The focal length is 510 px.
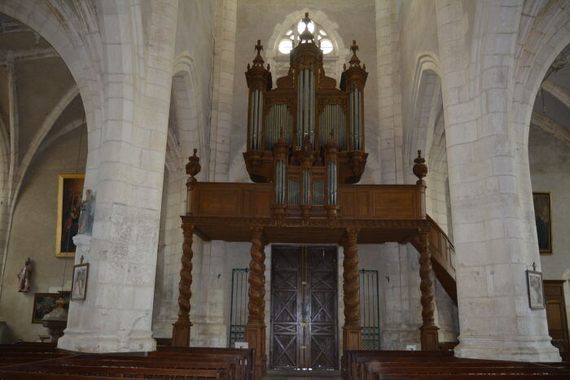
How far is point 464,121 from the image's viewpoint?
27.8ft

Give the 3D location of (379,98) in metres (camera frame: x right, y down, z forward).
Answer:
(2.64, -2.54, 14.10)

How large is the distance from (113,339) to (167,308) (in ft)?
19.8

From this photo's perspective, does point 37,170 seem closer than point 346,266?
No

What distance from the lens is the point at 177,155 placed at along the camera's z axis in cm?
1388

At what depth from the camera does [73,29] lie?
29.2 feet

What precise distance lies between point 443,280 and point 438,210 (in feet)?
8.14

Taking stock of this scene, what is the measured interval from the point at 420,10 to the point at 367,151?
403 cm

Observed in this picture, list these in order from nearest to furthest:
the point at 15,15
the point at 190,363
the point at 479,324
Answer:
the point at 190,363 → the point at 479,324 → the point at 15,15

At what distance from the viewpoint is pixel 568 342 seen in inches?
550

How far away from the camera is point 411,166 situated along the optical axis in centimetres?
1309

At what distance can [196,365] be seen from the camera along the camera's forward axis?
5598 millimetres

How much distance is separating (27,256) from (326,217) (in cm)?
1032

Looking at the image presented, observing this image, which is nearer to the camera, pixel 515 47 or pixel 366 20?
pixel 515 47

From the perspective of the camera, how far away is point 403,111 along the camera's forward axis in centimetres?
1362

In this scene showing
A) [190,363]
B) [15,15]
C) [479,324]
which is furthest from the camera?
[15,15]

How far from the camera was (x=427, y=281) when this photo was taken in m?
10.5

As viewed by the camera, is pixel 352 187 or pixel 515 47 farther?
pixel 352 187

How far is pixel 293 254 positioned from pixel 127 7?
765cm

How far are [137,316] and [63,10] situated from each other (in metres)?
5.43

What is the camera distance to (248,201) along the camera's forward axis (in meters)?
10.7

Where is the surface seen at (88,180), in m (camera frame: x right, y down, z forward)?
(-3.25, -0.16, 8.36)

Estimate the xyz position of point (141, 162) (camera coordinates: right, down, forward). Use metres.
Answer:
(-2.36, -0.45, 8.29)
